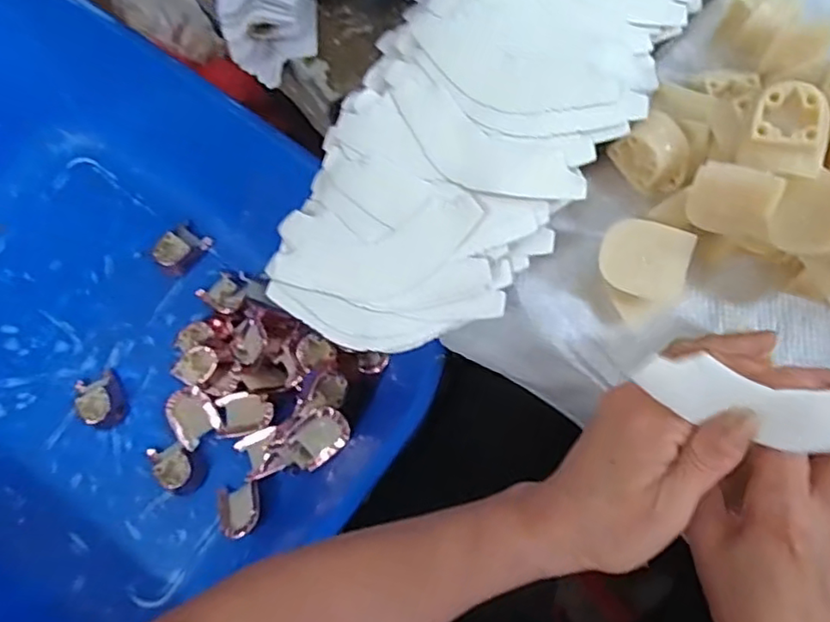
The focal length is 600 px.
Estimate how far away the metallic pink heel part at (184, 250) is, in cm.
60.8
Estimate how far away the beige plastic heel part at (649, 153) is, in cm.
33.4
